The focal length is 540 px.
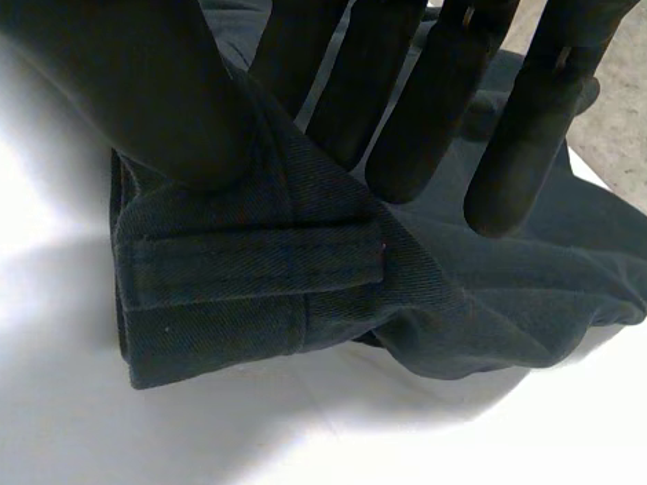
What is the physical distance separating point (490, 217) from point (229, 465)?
98mm

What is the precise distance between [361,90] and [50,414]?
0.114 metres

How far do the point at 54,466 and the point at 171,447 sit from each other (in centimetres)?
2.9

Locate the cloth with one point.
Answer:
(251, 292)

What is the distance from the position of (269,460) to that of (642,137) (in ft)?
1.867

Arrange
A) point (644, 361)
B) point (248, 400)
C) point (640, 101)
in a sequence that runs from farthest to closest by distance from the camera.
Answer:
point (640, 101)
point (644, 361)
point (248, 400)

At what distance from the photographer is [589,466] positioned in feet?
0.721

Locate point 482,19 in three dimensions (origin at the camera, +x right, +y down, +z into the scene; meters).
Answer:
(0.037, -0.052, 0.124)

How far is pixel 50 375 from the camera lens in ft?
0.477

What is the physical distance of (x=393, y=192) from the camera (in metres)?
0.134

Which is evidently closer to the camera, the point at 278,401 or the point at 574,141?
the point at 278,401

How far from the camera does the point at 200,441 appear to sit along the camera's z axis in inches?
6.02

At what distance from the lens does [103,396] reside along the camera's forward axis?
0.148m

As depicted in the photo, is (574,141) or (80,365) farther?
(574,141)

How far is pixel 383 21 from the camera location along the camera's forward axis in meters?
0.128

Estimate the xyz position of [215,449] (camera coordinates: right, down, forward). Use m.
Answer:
(-0.030, 0.058, 0.154)

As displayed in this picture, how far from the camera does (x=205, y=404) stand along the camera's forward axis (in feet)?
0.524

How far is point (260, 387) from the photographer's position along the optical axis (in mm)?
171
